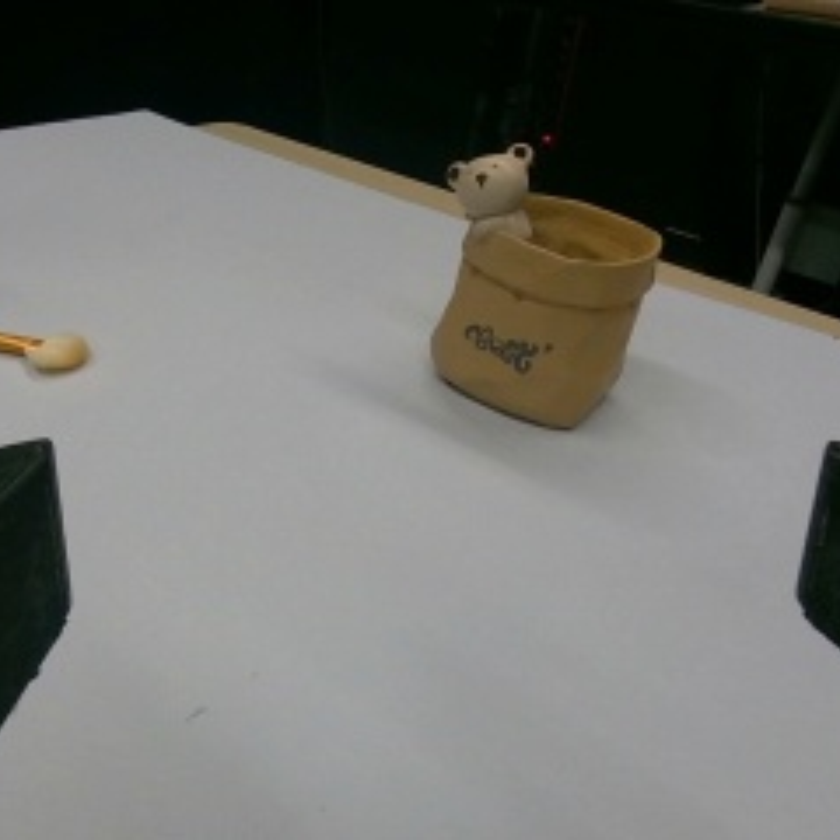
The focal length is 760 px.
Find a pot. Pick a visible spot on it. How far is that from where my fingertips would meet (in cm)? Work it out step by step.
Where the fingertips would meet: pixel (426, 463), depth ~ 11.2 cm
Pot: pixel (537, 330), depth ~ 30.0 cm
Ahead = object depth - fingertip depth = 30.0 - 11.2 = 18.8 cm
Right of the fingertips ~ 5.9 cm
Down from the fingertips ~ -4.1 cm
Total distance = sqrt(ahead**2 + right**2 + down**2) = sqrt(18.8**2 + 5.9**2 + (-4.1)**2) = 20.1 cm
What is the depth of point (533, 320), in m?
0.299
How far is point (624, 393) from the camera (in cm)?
35.4
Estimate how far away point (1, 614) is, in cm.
7.3
